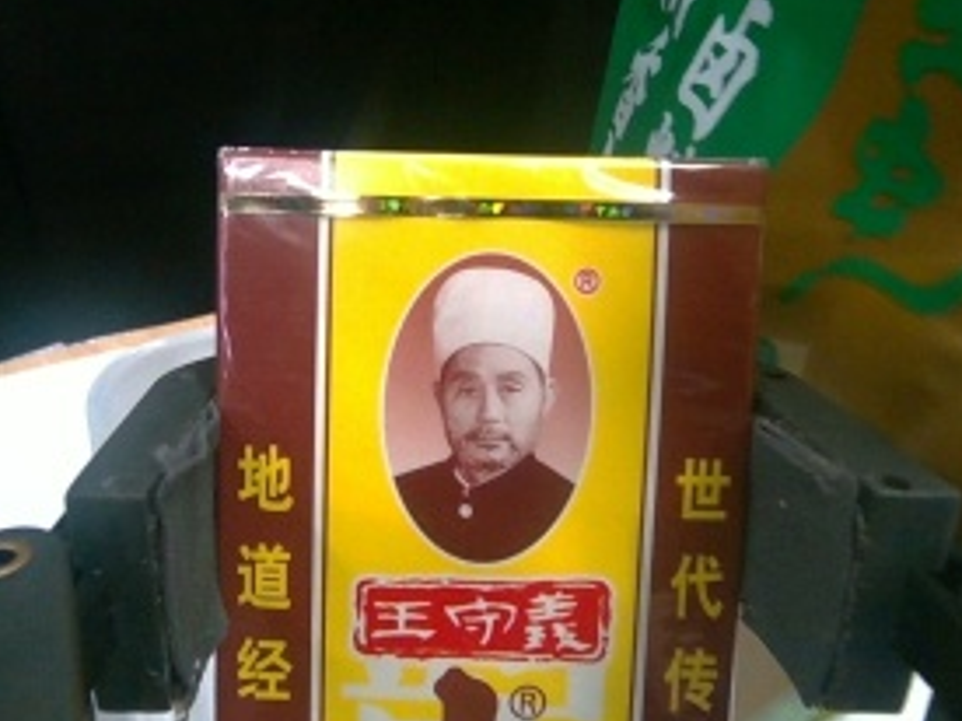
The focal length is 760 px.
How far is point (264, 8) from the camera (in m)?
1.036
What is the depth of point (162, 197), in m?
1.121
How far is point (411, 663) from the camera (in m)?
0.086
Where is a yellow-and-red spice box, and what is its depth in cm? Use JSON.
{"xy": [487, 309], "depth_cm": 8.3}
